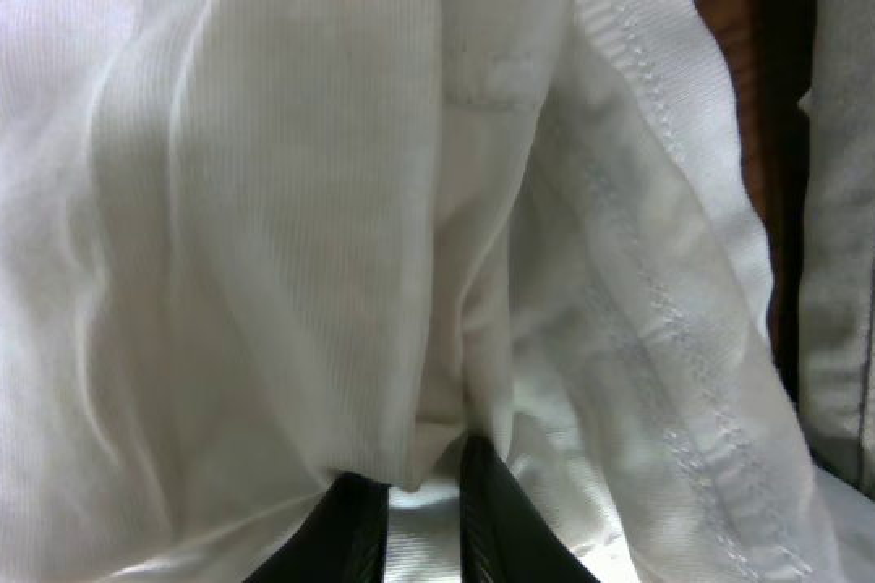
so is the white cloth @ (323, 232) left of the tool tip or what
Yes

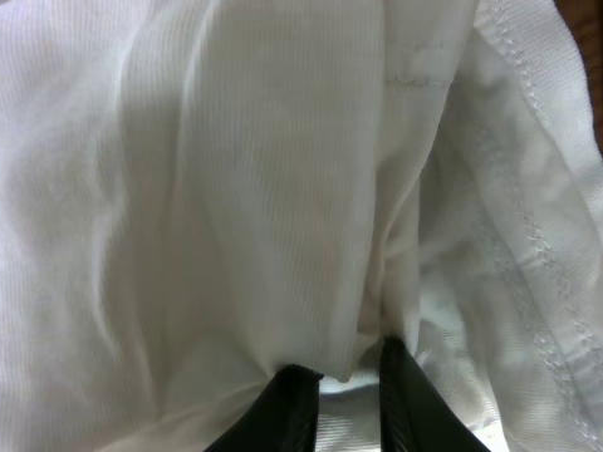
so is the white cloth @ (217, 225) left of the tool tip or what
Yes

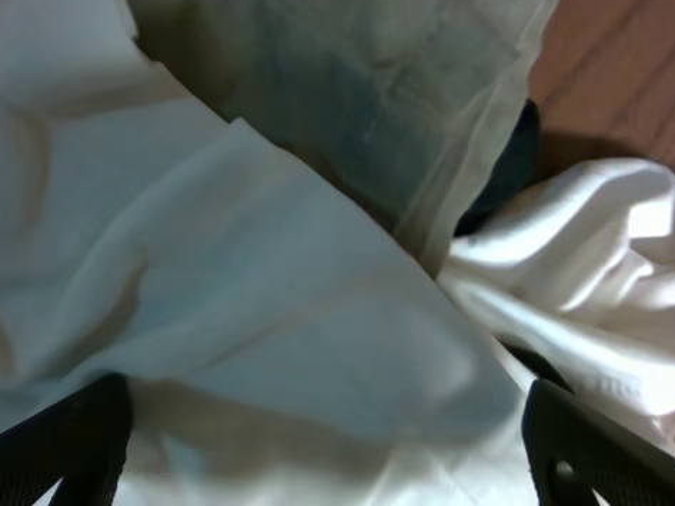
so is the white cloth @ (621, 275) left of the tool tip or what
No

